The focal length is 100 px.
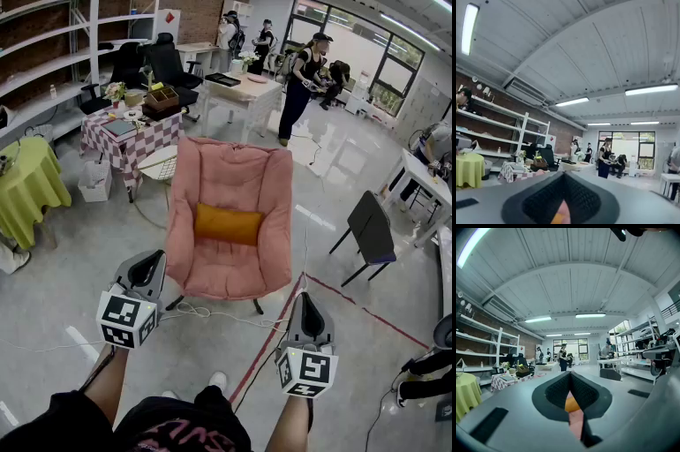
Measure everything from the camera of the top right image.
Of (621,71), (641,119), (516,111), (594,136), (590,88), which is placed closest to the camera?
(621,71)

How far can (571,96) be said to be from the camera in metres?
3.372

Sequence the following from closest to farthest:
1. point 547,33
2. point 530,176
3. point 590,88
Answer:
point 530,176 < point 547,33 < point 590,88

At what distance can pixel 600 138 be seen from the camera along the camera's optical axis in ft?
18.176

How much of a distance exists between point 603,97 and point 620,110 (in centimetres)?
161.8

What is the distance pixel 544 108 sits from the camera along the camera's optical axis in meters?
3.840

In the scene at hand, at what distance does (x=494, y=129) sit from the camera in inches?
98.35

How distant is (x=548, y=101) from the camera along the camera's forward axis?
12.903ft

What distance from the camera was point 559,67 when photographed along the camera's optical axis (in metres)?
2.179

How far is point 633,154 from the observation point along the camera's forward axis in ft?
14.136

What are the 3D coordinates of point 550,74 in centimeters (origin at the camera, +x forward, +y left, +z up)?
(244.9, 43.9, 98.7)

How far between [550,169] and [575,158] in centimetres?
72.9

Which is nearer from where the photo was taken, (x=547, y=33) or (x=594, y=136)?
(x=547, y=33)

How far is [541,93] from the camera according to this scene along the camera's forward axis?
10.546 feet

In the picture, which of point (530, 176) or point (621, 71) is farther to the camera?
point (621, 71)

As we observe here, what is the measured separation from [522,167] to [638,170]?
5.436 meters

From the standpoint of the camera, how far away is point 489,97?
215.0cm

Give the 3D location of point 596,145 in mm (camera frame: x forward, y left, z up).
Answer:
(5122, -1585, -1880)

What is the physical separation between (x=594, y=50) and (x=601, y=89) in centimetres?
126.3

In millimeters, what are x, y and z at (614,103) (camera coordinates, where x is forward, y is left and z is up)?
(3281, -1658, 329)

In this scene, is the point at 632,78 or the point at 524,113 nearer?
the point at 632,78

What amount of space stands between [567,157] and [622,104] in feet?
10.871

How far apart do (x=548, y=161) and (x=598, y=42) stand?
119.40 inches
